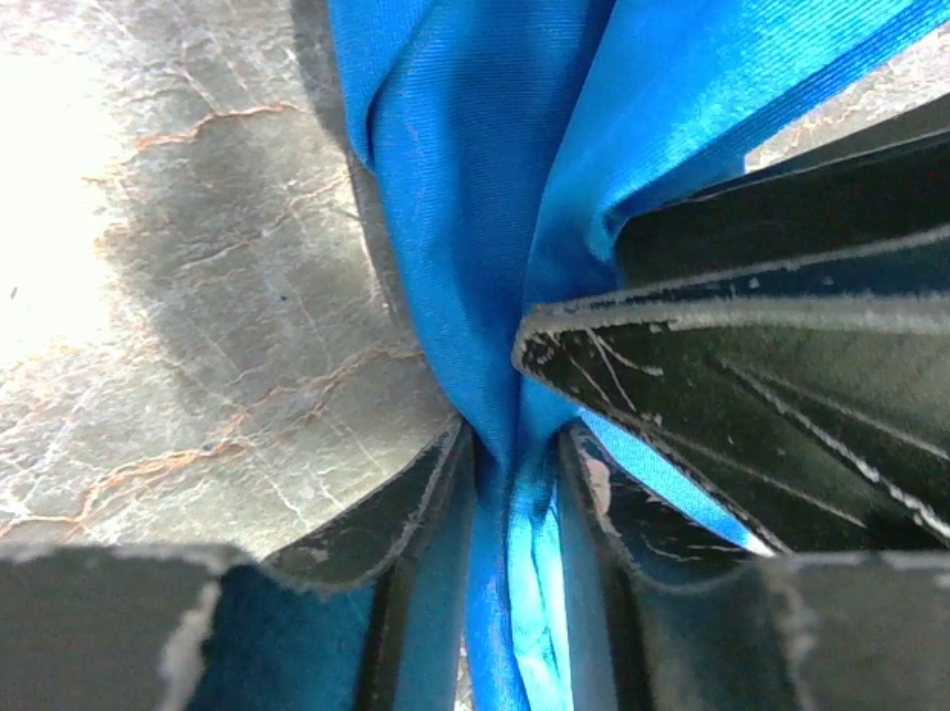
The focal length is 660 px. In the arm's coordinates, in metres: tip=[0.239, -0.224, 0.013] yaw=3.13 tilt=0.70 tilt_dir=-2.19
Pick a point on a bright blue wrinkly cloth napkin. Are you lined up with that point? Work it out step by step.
Bright blue wrinkly cloth napkin: at (560, 98)
Spot straight below the gripper: (511, 428)
Error right in the picture ≈ 0.009 m
Error up in the picture ≈ 0.070 m
Picture right, in the arm's axes = (cos(yaw), sin(yaw)) = (cos(3.13), sin(3.13)) = (-1.000, 0.012)
Picture up, in the arm's axes = (-sin(yaw), cos(yaw)) = (-0.012, -1.000)
Move = error right × picture right + error up × picture up = 0.009 × (-1.000, 0.012) + 0.070 × (-0.012, -1.000) = (-0.010, -0.070) m
Target = tip + move = (0.239, -0.224) + (-0.010, -0.070) = (0.229, -0.294) m
Length of the move = √((-0.010)² + (-0.070)²) = 0.071 m
Lined up (within 0.02 m)? 0.071 ≥ 0.02, so no
